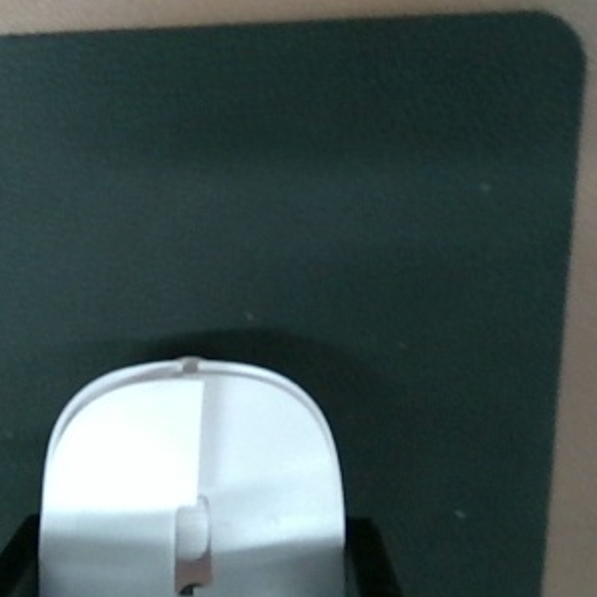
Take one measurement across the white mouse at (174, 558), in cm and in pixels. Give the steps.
Physical size ≈ 5.2 cm
Opposite edges: (42, 560), (343, 557)
Apparent size = √((343 - 42)² + (560 - 557)²) = 301 px
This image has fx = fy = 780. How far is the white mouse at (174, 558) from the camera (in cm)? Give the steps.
Distance from the camera = focal length × physical size / apparent size = 780 × 5.2 / 301 = 13.5 cm
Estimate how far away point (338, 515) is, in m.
0.14
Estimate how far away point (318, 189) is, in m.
0.15
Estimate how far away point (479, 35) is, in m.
0.15
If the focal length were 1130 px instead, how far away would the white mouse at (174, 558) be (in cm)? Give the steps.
Distance from the camera = focal length × physical size / apparent size = 1130 × 5.2 / 301 = 19.5 cm
